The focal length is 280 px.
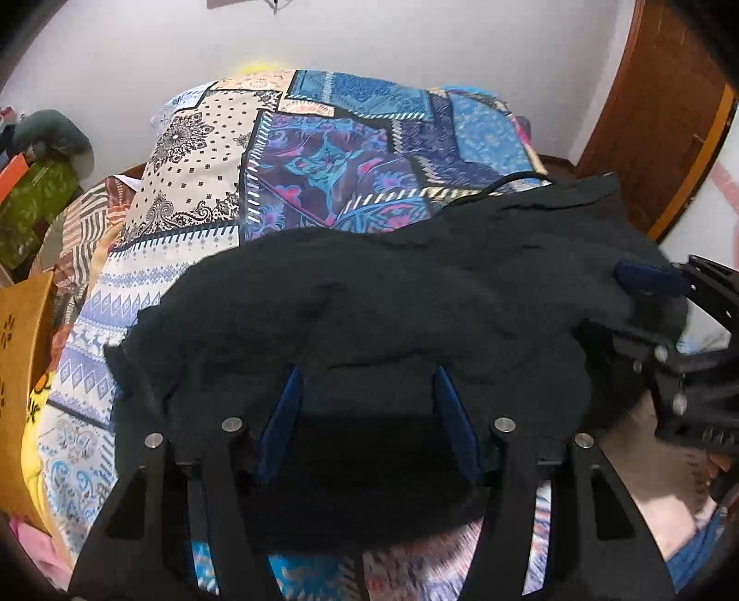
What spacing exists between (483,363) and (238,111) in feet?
1.40

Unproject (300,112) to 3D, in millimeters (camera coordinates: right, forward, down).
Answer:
(-103, 347, -275)

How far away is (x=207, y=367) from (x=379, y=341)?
0.286ft

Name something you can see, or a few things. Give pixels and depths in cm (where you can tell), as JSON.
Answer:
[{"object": "wooden door", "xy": [660, 124]}, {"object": "large black garment", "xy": [393, 296]}, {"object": "patchwork bedspread", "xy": [295, 153], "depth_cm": 30.9}]

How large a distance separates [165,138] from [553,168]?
2219 mm

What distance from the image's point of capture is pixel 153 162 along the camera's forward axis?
26.3 centimetres

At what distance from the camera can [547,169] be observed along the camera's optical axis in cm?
155.8

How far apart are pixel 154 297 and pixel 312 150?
0.26 metres

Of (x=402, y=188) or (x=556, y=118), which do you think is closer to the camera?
(x=402, y=188)

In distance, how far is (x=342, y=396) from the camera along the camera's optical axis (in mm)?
121

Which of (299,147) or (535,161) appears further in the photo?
(535,161)

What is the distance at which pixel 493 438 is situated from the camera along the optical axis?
70mm

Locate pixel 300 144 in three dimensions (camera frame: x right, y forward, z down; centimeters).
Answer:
(-9.0, 32.0, -19.7)

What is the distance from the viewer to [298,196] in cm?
28.1

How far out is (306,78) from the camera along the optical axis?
0.40 m

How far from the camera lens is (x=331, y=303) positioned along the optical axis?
13.5 centimetres

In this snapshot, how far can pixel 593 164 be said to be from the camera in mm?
1407

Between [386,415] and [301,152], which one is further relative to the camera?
[301,152]
